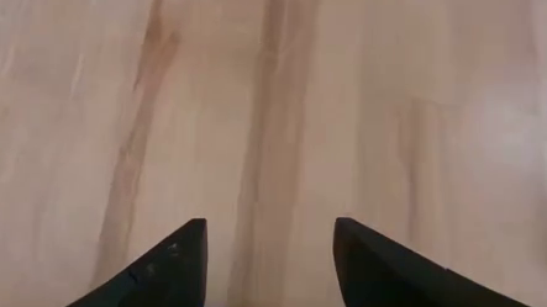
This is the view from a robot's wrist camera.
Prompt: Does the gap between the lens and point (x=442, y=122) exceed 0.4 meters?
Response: no

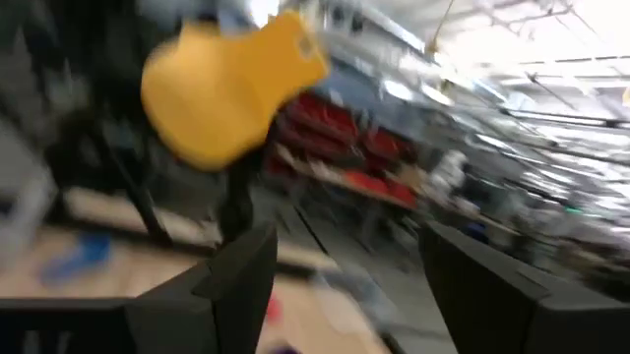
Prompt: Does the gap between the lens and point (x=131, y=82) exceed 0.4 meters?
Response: no

